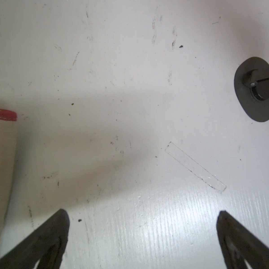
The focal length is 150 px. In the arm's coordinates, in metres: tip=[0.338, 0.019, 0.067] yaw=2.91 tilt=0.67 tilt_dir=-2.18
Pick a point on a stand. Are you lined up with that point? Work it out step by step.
Stand: at (257, 89)
Where the gripper would land if lowered straight down: (127, 196)
Gap right in the picture ≈ 0.174 m
Gap up in the picture ≈ 0.119 m
Picture right, in the arm's axes = (cos(yaw), sin(yaw)) = (cos(2.91), sin(2.91)) = (-0.973, 0.230)
Picture up, in the arm's axes = (-sin(yaw), cos(yaw)) = (-0.230, -0.973)
Move = gap right × picture right + gap up × picture up = 0.174 × (-0.973, 0.230) + 0.119 × (-0.230, -0.973) = (-0.197, -0.076) m
Goal = tip + move = (0.338, 0.019) + (-0.197, -0.076) = (0.141, -0.057) m
Length of the move = √((-0.197)² + (-0.076)²) = 0.211 m
Lined up (within 0.02 m)? 0.211 ≥ 0.02, so no
